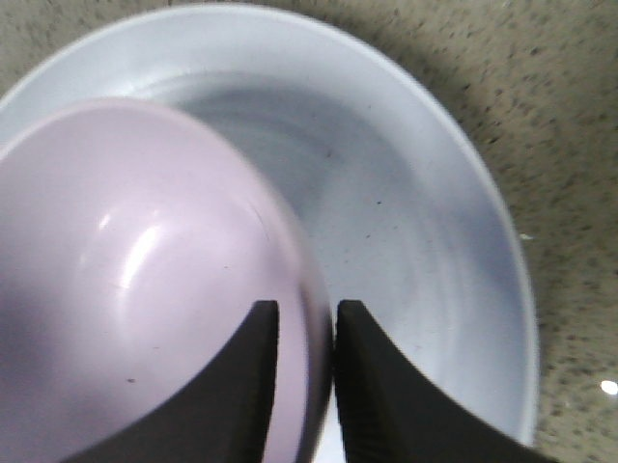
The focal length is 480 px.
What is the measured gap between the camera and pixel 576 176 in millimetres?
156

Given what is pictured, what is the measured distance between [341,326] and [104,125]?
9.3cm

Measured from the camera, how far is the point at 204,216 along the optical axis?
0.160 metres

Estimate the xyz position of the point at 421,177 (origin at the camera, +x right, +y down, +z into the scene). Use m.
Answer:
(0.035, -0.012, 0.149)

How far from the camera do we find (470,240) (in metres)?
0.141

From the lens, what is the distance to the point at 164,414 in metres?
0.069

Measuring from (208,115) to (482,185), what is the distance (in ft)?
0.331

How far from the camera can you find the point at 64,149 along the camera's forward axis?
149 mm

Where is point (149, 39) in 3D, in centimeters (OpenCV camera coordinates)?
(-5.8, -6.4, 17.2)

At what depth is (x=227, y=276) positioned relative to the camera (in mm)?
161

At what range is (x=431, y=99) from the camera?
142mm

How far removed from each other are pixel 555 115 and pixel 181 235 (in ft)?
0.437

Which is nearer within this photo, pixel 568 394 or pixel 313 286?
pixel 313 286

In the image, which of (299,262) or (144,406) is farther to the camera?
(144,406)

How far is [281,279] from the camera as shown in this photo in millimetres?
146

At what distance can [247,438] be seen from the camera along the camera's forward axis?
0.064 metres

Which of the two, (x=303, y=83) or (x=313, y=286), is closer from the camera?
(x=313, y=286)

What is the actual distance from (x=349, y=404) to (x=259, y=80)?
0.383ft

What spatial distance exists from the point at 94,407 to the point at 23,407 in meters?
0.021

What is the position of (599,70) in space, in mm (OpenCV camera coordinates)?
(95, -48, 159)

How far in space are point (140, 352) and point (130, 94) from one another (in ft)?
0.312
